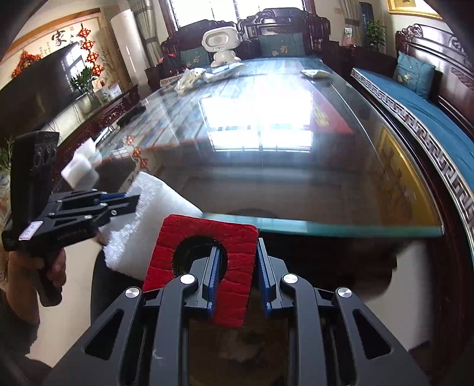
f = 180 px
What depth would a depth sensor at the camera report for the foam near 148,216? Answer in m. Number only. 0.147
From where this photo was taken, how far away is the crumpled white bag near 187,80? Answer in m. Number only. 0.622
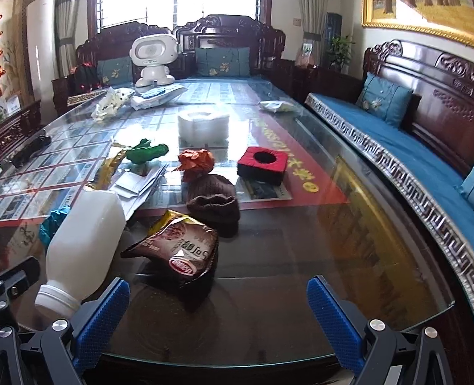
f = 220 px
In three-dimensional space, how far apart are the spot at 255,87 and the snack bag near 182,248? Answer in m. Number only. 1.062
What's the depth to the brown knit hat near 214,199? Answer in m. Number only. 0.241
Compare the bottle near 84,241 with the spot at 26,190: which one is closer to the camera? bottle near 84,241
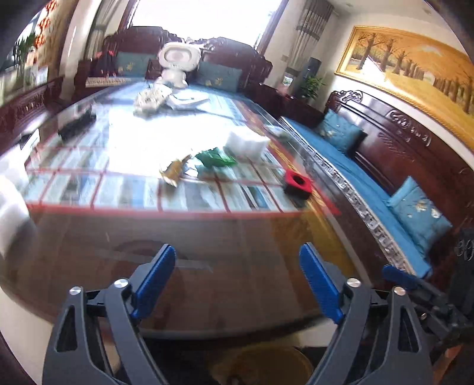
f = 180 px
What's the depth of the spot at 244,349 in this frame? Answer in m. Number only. 0.132
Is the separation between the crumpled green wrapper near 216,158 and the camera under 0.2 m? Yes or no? No
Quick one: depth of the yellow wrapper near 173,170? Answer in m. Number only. 0.285
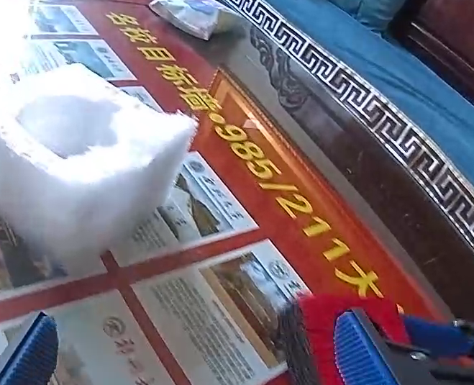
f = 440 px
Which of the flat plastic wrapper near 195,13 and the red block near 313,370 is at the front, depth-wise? red block
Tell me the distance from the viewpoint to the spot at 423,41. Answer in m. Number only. 1.345
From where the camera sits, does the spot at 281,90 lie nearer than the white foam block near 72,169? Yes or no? No
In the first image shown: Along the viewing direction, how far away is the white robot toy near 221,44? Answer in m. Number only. 0.876
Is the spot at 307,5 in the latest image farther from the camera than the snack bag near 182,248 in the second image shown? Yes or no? Yes
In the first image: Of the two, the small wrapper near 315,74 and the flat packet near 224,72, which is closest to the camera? small wrapper
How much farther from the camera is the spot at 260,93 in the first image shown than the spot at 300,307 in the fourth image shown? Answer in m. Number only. 0.251
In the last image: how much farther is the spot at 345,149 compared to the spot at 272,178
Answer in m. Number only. 0.089
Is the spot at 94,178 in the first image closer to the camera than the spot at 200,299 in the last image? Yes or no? No
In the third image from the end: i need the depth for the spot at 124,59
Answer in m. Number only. 1.731
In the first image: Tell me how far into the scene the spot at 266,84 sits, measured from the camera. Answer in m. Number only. 0.512
